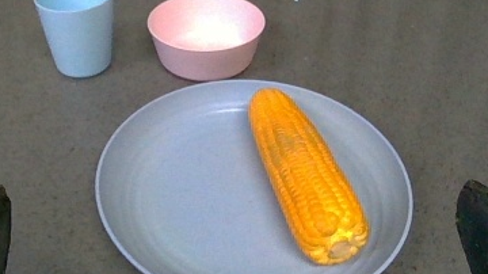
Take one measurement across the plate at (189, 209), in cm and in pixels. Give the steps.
Actual size ≈ 22.0 cm
Edge pixels: (96, 197), (411, 197)
Size in pixels = 411 − 96 = 315 px
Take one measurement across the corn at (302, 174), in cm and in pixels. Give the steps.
Actual size ≈ 4.5 cm
Edge pixels: (274, 189), (333, 159)
Size in pixels = √((333 − 274)² + (189 − 159)²) = 66 px
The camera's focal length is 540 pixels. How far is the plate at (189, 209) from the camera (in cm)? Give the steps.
Distance = focal length × actual size / size in pixels = 540 × 22.0 / 315 = 37.7 cm
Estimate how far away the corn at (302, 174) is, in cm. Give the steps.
Distance = focal length × actual size / size in pixels = 540 × 4.5 / 66 = 36.8 cm
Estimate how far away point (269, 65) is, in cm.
56.7
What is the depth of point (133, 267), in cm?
36.0
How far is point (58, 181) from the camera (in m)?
0.429
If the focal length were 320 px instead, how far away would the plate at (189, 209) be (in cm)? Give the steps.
Distance = focal length × actual size / size in pixels = 320 × 22.0 / 315 = 22.3 cm
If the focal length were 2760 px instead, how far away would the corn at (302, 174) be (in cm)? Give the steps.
Distance = focal length × actual size / size in pixels = 2760 × 4.5 / 66 = 188.2 cm
